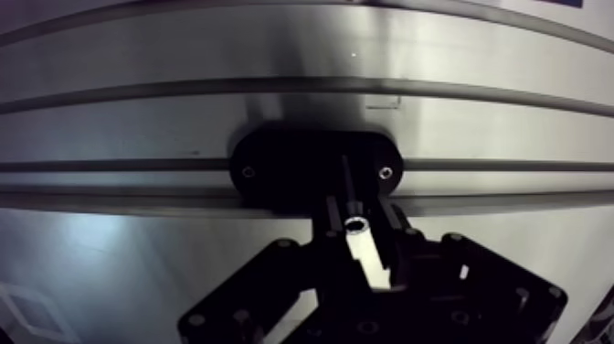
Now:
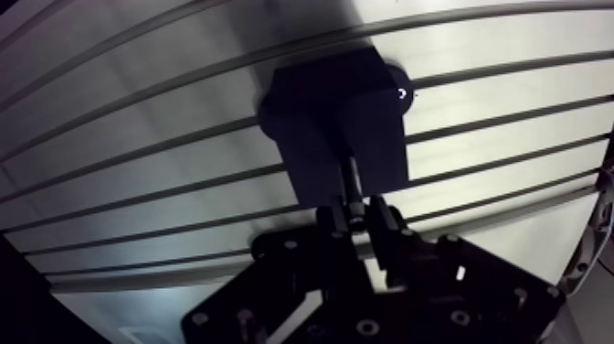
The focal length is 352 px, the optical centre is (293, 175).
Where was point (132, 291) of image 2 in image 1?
[20, 212]
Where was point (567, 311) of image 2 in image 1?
out of view
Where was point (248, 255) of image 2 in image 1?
[224, 175]
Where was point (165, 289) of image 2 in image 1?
[68, 217]
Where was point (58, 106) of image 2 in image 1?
out of view
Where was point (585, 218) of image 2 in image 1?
out of view
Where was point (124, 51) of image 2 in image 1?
out of view
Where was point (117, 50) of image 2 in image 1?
out of view
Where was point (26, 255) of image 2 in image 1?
out of view
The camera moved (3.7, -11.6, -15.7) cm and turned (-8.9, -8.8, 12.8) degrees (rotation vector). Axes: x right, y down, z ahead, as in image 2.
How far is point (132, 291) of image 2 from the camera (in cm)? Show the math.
Same point in image 1: (20, 212)
Lens distortion: too large to triangulate
Depth by eye ≈ 41.5 cm
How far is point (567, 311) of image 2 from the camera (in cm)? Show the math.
Same point in image 1: out of view, so can't triangulate
Depth by eye ≈ 187.9 cm
